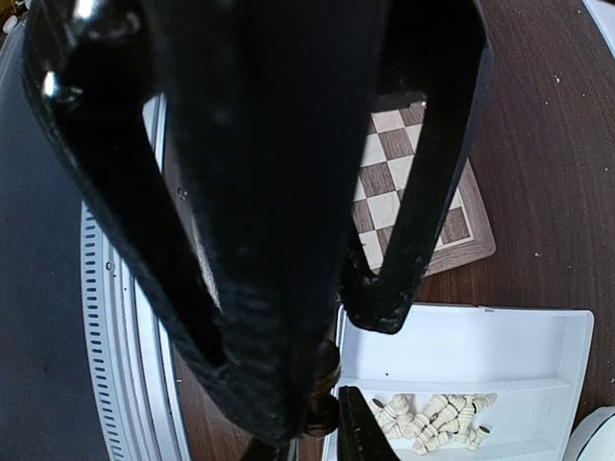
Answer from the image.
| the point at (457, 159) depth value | 5.4 cm. |
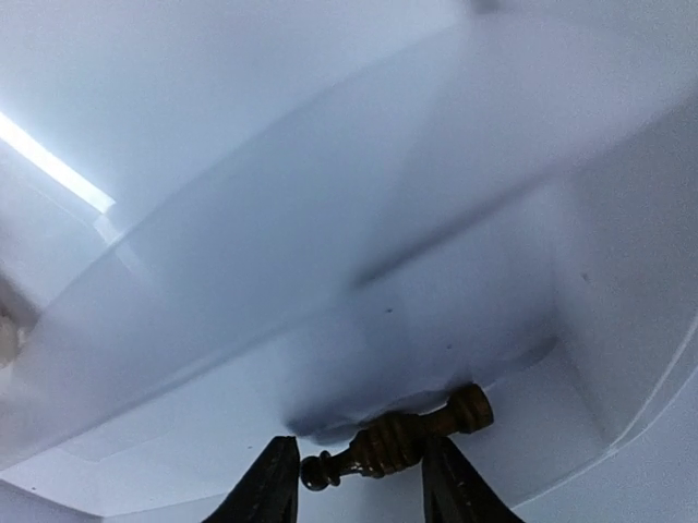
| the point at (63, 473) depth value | 9.8 cm. |
